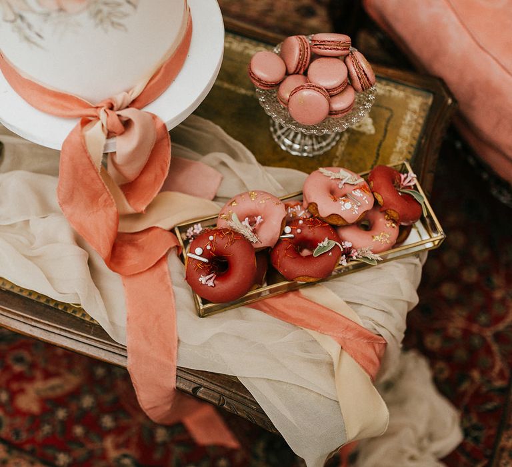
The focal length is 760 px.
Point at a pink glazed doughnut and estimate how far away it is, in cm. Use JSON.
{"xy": [337, 195], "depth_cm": 85.4}
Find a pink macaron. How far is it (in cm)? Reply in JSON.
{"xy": [331, 44], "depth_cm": 85.7}
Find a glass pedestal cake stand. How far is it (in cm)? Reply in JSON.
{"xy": [311, 133], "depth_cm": 90.4}
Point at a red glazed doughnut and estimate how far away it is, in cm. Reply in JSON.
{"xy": [221, 265], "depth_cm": 83.7}
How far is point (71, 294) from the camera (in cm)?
85.2
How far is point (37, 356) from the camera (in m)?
1.163
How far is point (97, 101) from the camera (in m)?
0.791
